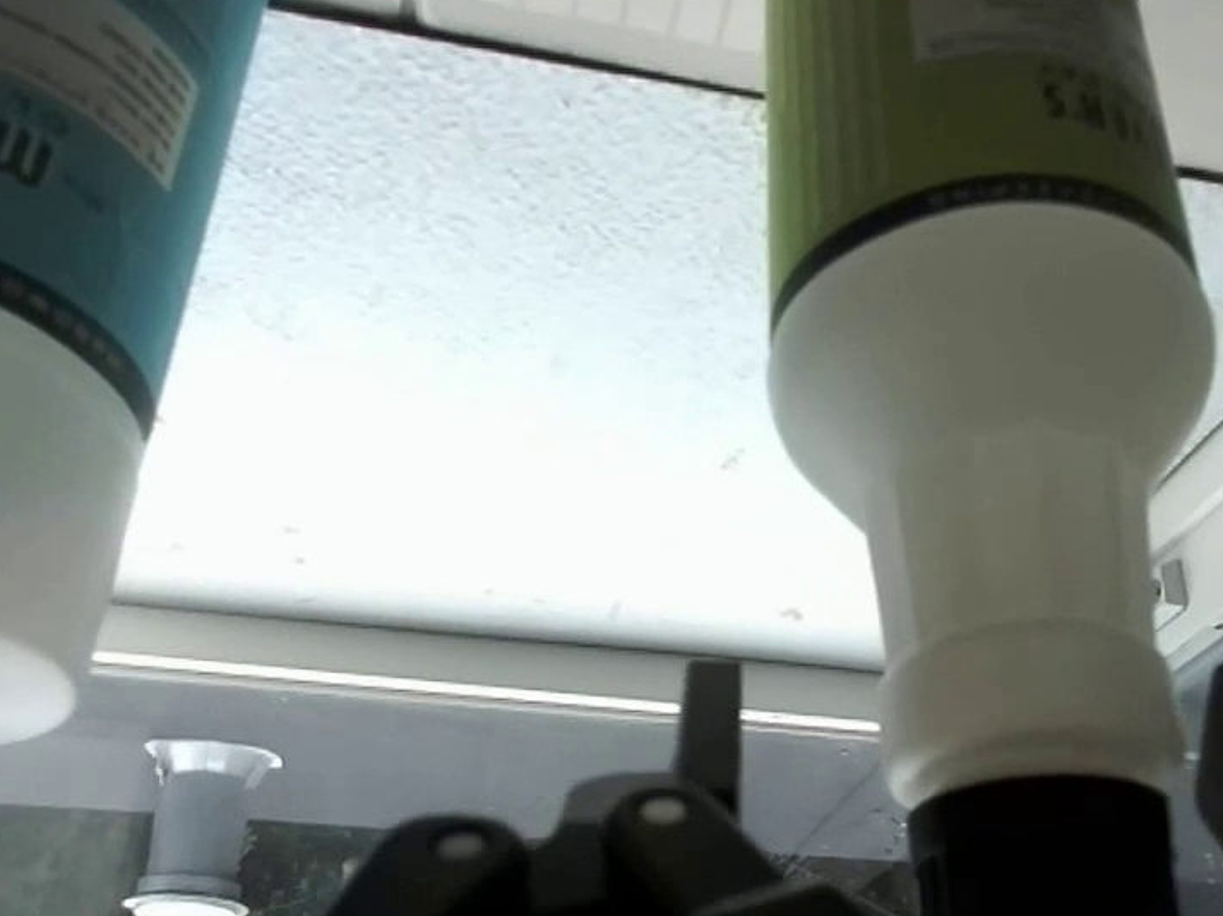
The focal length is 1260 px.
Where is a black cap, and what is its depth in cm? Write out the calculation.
Pixel: (1045, 891)
Edge pixels: (920, 907), (1174, 884)
Size in the image = √((1174 − 920)² + (907 − 884)²) = 255 px
Real size ≈ 3.0 cm
Depth = focal length × real size / size in the image = 1260 × 3.0 / 255 = 14.8 cm
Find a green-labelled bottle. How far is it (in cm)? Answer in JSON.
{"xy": [1002, 386], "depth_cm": 17.1}
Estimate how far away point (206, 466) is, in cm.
43.5
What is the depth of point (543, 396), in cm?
39.7
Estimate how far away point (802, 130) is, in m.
0.197
